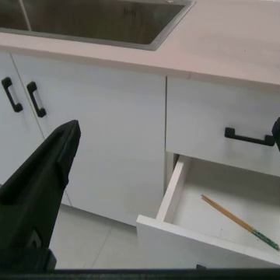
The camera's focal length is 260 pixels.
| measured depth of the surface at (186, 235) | 478 millimeters. |
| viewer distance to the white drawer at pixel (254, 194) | 721 millimeters. |
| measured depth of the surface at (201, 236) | 476 millimeters. |
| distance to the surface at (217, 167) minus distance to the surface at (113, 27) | -136 millimeters. |
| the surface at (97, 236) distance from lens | 992 millimeters. |
